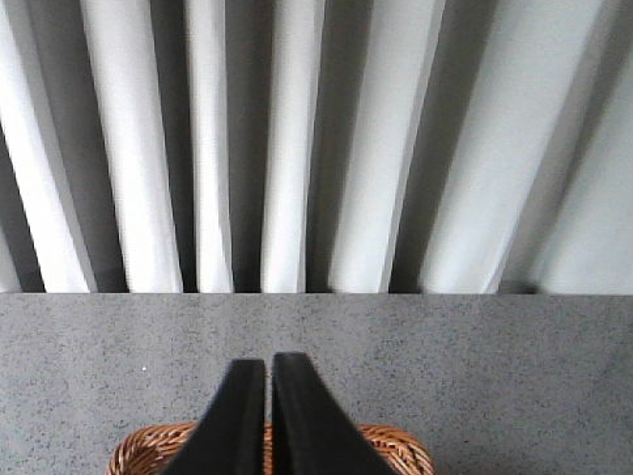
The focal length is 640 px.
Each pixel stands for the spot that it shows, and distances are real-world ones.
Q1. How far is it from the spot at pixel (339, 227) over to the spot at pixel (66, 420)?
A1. 324mm

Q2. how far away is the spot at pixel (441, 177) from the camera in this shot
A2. 659mm

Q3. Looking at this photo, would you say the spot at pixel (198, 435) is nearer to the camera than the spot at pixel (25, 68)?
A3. yep

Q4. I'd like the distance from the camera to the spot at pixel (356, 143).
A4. 601mm

